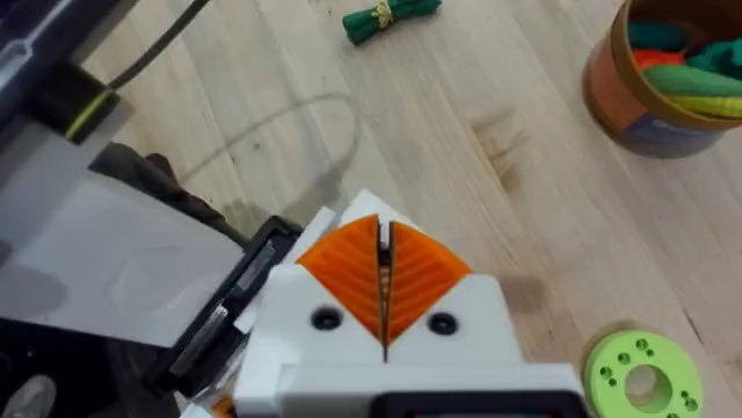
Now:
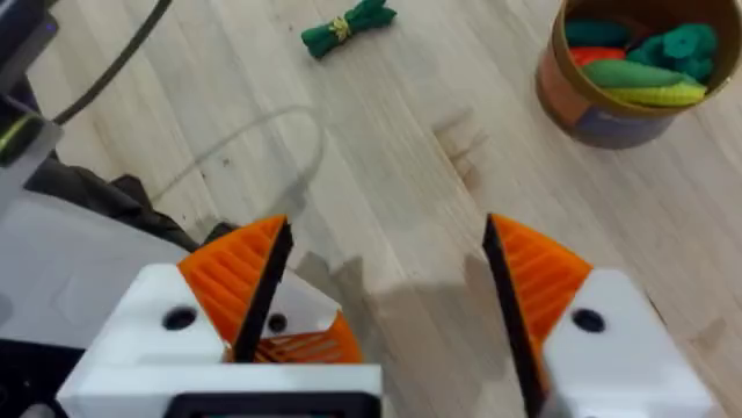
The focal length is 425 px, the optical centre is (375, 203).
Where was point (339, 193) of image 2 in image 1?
[372, 186]
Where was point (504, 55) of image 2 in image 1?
[552, 53]
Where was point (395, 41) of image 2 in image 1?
[438, 31]
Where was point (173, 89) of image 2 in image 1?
[206, 69]
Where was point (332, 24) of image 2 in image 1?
[374, 10]
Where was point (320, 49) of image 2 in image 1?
[360, 35]
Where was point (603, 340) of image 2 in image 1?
on the gripper
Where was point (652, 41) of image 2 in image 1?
[716, 47]
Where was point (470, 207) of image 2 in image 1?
[506, 209]
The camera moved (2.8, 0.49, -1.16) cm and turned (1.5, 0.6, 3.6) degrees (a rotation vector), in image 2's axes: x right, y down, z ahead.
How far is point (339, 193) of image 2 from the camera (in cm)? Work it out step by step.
Match in image 1: (372, 186)
Lens distortion: small
Without the rotation = (372, 186) rotated by (-1.5, -0.6, -3.6) degrees = (367, 197)
Disparity in x = 367 − 339 = 28 px
Pixels from centre = 367 − 375 = -8 px
Depth = (focal length × move right − pixels from centre × move ahead) / disparity = (425 × 2.8 − (-8) × (-1.16)) / 28 = (1190 − 9.28) / 28 = 1180.72 / 28 = 42.2 cm
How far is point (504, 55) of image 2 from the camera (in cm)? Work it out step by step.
Match in image 1: (552, 53)
Lens distortion: small
Without the rotation = (552, 53) rotated by (-1.5, -0.6, -3.6) degrees = (536, 55)
Disparity in x = 536 − 504 = 32 px
Pixels from centre = 536 − 375 = 161 px
Depth = (focal length × move right − pixels from centre × move ahead) / disparity = (425 × 2.8 − 161 × (-1.16)) / 32 = (1190 − (-186.76)) / 32 = 1376.76 / 32 = 43.0 cm
